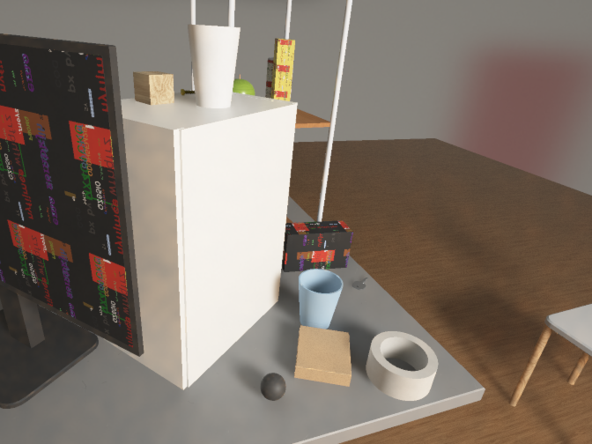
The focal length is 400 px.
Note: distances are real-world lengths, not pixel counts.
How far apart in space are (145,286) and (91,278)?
0.343 feet

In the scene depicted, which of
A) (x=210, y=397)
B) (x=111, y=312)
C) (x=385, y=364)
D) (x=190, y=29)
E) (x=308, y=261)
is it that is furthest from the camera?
(x=308, y=261)

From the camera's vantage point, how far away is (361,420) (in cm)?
59.6

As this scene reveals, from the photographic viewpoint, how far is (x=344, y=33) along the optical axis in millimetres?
841

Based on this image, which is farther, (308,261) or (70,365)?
(308,261)

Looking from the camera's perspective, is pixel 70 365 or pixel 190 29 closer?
pixel 190 29

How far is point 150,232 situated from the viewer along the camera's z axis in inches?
20.10

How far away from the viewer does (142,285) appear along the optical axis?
562 millimetres

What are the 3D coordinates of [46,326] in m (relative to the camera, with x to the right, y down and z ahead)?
(-0.447, 0.187, 0.673)

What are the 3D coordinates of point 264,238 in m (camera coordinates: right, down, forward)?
(-0.056, 0.029, 0.696)

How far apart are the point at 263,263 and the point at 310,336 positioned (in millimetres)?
154

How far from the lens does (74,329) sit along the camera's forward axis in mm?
676

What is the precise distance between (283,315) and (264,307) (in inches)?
1.62

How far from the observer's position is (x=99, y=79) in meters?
0.343

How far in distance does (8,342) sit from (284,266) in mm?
556

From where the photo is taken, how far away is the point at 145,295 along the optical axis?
566 mm

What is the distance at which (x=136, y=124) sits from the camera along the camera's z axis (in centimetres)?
45.4
